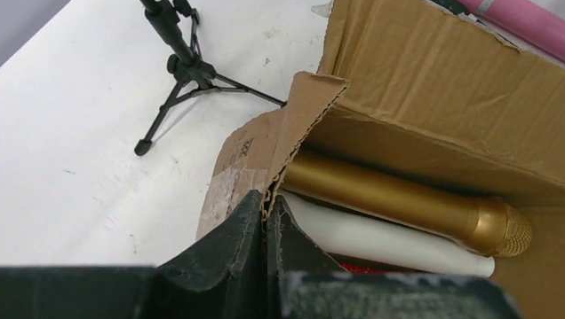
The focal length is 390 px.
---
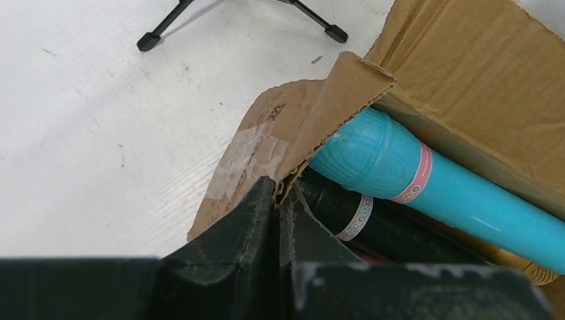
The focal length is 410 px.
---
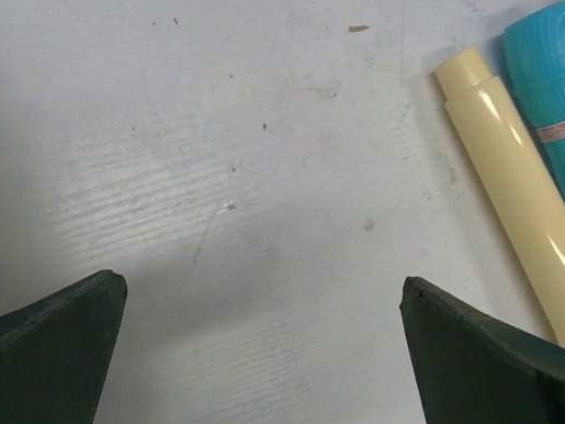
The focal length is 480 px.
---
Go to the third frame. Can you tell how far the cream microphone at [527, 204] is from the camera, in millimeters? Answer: 258 millimetres, roughly.
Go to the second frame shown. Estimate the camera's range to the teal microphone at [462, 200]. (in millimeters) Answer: It's about 222 millimetres away.
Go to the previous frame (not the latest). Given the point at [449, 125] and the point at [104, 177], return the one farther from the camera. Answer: Looks like the point at [104, 177].
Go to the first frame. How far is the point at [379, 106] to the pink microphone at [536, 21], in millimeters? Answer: Close to 318 millimetres.
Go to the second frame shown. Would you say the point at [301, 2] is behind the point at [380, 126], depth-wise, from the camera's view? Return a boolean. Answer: True
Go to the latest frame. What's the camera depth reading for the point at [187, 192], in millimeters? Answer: Roughly 238 millimetres.
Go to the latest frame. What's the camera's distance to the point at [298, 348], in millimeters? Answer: Close to 247 millimetres.
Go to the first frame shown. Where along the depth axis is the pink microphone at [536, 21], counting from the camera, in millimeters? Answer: 404 millimetres or so.
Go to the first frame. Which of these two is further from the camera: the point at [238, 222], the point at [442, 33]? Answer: The more distant is the point at [442, 33].
